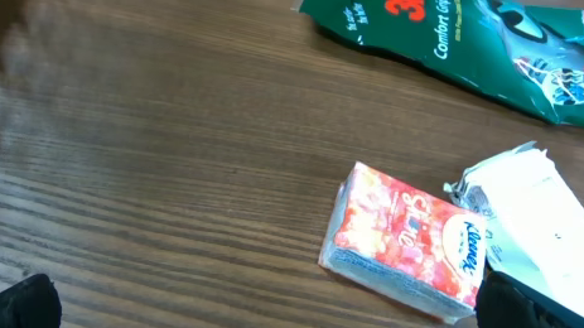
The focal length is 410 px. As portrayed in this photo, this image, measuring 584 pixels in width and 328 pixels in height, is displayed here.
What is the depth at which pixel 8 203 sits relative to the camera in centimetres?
18.9

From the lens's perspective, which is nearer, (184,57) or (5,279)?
(5,279)

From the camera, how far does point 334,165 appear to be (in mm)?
243

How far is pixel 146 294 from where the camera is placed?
0.184m

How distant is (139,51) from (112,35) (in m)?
0.021

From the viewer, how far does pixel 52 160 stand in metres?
0.205

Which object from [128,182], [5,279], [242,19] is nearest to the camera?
[5,279]

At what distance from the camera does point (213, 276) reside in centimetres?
19.5

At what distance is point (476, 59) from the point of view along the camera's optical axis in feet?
0.953

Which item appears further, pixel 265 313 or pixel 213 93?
pixel 213 93

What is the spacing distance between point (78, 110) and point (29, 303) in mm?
169

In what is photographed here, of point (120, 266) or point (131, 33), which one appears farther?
point (131, 33)

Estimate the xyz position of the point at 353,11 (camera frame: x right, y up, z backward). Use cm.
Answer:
(4.4, 10.9, -29.3)

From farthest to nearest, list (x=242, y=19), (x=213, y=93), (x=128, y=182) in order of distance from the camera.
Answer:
1. (x=242, y=19)
2. (x=213, y=93)
3. (x=128, y=182)

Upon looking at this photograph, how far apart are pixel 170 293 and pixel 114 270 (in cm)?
2.8

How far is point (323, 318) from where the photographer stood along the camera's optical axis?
7.77 inches

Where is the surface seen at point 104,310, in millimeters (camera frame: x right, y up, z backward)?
(-82, -64, -176)

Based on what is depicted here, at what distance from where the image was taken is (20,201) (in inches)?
7.51

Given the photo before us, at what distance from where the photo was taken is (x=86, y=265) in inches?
7.23

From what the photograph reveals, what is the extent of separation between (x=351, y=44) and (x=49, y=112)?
0.673 ft

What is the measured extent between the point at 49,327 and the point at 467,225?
0.185 meters

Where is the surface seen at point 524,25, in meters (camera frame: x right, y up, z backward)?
(0.187, 0.112, -0.334)

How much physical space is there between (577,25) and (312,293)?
31.3cm
